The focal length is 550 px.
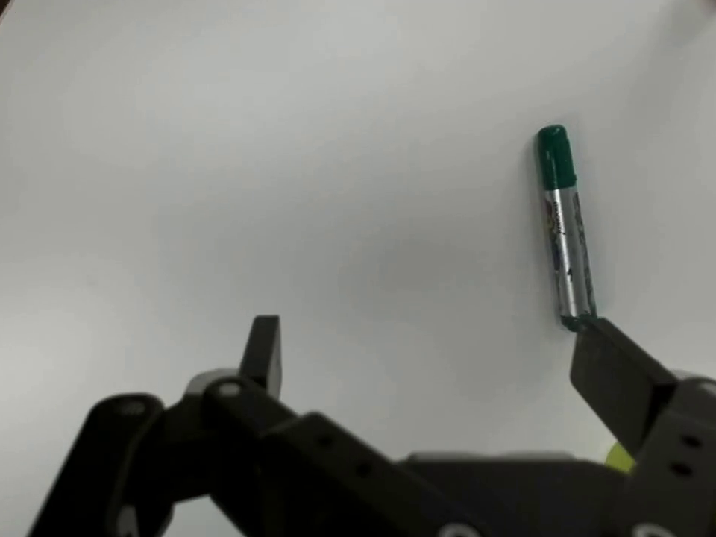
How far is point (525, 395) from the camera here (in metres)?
0.357

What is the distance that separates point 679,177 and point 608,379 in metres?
0.225

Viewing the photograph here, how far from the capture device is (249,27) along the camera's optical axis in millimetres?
304

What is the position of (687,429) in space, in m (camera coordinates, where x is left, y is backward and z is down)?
(-0.056, -0.097, 0.028)

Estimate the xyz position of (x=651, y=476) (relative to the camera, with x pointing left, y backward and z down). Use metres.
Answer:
(-0.044, -0.084, 0.031)

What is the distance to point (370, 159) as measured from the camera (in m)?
0.321

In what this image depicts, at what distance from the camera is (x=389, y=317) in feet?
1.135

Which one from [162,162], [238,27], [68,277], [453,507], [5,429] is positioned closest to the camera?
[453,507]

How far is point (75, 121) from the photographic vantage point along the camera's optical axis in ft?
1.052

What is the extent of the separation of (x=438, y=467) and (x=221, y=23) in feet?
0.938

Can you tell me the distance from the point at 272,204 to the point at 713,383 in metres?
0.253

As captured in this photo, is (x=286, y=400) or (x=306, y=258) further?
(x=286, y=400)

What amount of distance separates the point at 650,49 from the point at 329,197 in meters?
0.190

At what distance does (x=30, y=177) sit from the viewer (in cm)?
33.0

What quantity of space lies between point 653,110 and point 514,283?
121 millimetres

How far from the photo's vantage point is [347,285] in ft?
1.121

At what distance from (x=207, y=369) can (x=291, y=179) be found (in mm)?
139

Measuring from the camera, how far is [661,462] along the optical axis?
8.8 cm

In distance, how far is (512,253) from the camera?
334mm

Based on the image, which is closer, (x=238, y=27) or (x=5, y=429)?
(x=238, y=27)

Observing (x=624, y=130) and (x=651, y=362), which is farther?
(x=624, y=130)

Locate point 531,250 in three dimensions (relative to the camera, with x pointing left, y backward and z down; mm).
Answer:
(-103, -333, -10)

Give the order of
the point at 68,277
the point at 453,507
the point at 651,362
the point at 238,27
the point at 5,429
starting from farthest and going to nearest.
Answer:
the point at 5,429 > the point at 68,277 > the point at 238,27 > the point at 651,362 > the point at 453,507
